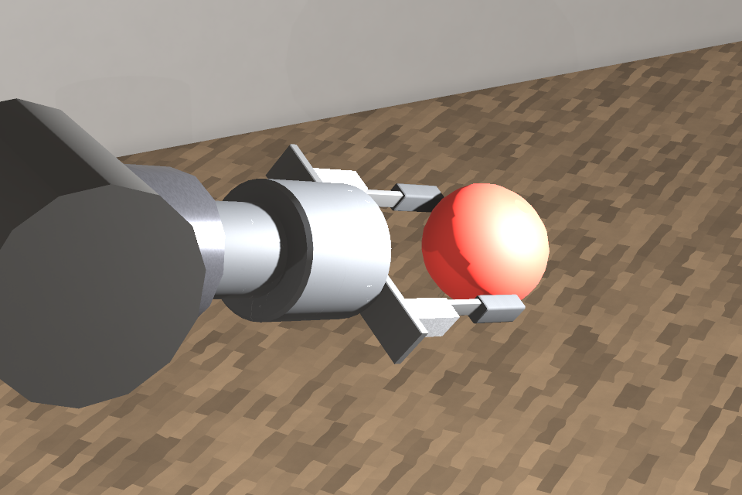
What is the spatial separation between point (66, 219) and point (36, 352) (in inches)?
2.24

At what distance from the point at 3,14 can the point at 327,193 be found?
2.495m

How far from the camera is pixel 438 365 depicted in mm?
2666

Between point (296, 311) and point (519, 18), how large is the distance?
9.928 ft

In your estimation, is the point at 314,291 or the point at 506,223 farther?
the point at 506,223

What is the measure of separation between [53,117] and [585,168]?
107.23 inches

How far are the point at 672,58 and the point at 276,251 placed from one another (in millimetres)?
3319

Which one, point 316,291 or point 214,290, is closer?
point 214,290

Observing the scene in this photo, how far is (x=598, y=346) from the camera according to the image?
272.6 cm

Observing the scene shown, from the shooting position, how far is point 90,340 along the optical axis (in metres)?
0.667

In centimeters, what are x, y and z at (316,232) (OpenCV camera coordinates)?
(-2.6, -0.7, 78.6)

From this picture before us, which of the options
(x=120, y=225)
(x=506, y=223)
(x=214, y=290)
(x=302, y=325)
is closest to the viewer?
(x=120, y=225)

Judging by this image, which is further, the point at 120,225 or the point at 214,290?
the point at 214,290

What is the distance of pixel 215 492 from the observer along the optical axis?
234.4cm

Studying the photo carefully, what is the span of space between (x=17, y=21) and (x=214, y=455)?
1.159 metres

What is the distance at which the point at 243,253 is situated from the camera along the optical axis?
30.00 inches

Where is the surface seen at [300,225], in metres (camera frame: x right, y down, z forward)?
(-0.034, -0.010, 0.785)

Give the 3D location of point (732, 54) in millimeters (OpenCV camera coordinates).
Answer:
(875, -467, 4004)

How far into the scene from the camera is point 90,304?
660 mm

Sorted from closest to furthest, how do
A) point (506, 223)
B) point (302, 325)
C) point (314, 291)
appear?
point (314, 291) < point (506, 223) < point (302, 325)

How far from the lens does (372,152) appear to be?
135.58 inches

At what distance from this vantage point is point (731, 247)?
306.1cm

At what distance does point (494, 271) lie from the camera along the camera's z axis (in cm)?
91.4
